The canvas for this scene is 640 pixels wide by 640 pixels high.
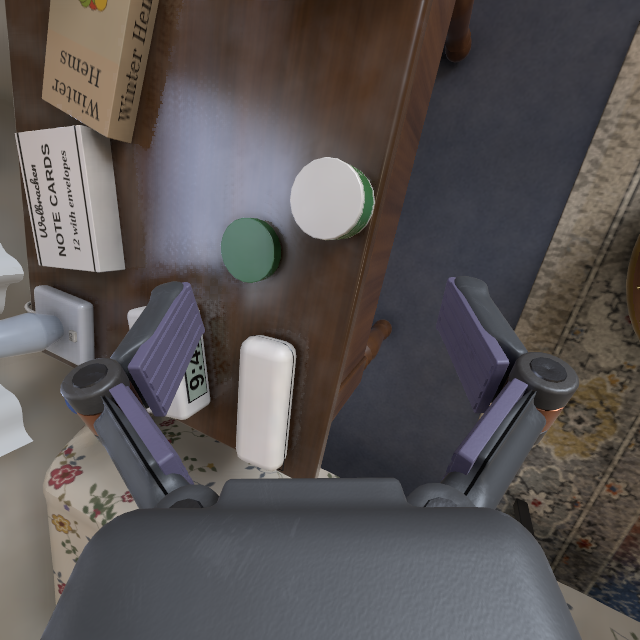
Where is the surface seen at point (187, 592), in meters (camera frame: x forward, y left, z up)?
(0.045, 0.017, -0.036)

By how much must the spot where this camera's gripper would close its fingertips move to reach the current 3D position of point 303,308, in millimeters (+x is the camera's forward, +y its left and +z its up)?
(217, 17, 5)

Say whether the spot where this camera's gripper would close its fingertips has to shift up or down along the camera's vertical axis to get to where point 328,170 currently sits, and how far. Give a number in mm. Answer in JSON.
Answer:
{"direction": "up", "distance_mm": 112}

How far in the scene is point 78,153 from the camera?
14.90 inches

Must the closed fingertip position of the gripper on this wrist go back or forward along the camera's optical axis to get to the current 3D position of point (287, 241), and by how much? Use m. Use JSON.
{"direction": "forward", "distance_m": 0.206}

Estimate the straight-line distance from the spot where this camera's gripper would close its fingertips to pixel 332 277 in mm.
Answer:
200

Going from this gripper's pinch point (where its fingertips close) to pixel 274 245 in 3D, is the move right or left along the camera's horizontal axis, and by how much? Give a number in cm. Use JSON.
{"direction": "left", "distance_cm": 4.4}

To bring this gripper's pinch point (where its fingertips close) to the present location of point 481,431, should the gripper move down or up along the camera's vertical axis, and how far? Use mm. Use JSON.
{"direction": "down", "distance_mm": 32}

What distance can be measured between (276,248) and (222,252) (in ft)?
0.21

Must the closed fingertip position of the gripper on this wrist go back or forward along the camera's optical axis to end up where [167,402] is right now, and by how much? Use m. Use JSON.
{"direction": "back", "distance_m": 0.026}

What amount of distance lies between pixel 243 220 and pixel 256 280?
0.06 meters

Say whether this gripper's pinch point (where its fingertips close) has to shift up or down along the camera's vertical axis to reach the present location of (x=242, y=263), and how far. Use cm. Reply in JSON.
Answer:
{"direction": "up", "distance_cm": 5.2}

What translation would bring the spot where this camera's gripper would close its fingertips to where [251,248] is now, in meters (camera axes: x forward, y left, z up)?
(0.208, 0.069, 0.066)

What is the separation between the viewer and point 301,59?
0.30 meters

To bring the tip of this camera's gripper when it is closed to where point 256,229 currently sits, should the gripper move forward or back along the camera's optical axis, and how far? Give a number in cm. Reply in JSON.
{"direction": "forward", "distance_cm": 20.1}

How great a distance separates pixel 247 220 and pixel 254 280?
0.06 metres

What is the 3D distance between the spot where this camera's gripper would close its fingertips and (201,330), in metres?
0.05

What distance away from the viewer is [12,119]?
0.67 meters

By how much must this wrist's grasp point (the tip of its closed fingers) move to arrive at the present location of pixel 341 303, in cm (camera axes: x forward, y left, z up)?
(19.9, -2.2, 1.0)

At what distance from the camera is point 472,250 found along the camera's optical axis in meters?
0.78
